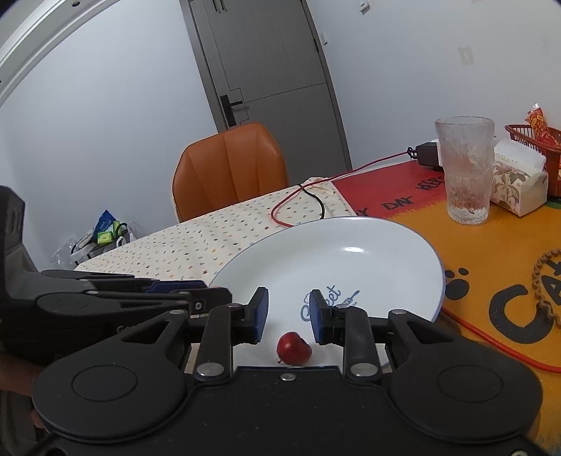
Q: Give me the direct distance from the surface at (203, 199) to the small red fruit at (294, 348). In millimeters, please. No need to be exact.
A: 970
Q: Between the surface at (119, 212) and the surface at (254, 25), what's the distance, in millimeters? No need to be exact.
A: 1831
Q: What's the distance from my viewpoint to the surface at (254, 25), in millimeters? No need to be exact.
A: 1446
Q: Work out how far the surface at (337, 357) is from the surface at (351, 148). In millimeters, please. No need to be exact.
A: 1849
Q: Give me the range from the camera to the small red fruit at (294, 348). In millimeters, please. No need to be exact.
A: 167
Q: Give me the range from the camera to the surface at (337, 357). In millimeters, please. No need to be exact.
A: 174
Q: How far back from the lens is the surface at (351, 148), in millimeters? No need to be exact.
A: 1828
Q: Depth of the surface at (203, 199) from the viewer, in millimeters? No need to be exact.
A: 1043
